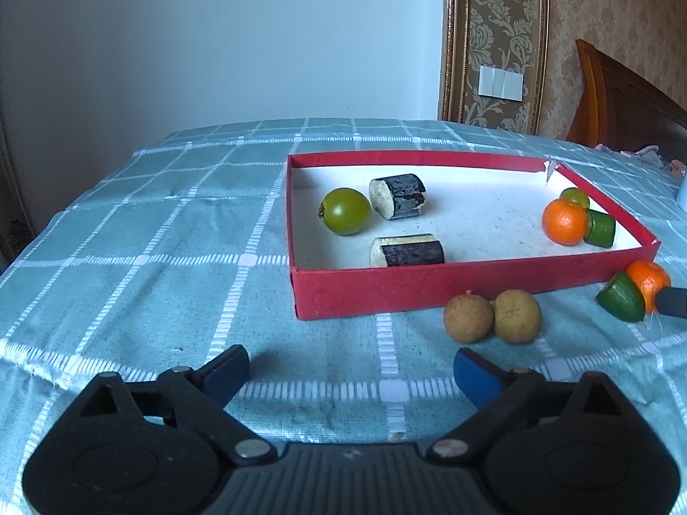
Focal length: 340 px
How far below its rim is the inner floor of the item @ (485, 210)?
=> 3.0 cm
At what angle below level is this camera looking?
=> 35°
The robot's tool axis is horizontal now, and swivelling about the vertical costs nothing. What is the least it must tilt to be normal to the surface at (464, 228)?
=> 88°
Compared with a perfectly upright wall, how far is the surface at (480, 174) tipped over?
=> 35°
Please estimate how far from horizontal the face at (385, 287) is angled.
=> 84°
